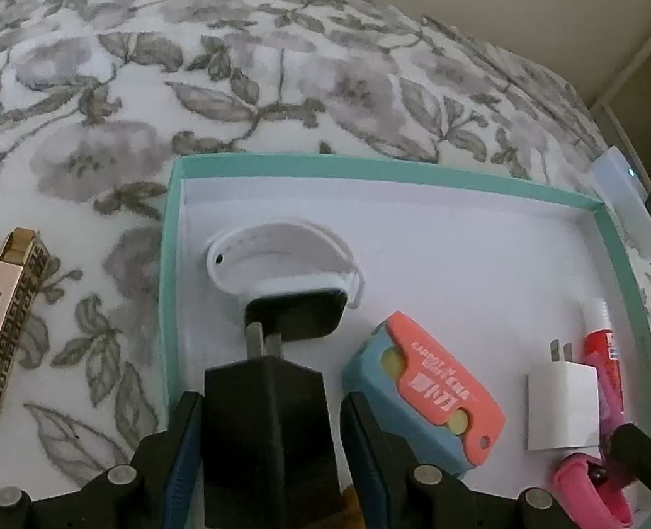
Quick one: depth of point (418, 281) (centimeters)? about 18.5 centimeters
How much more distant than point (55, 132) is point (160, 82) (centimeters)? about 3.5 centimeters
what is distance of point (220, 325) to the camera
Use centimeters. about 14.9 centimeters
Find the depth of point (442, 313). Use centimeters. about 18.1 centimeters
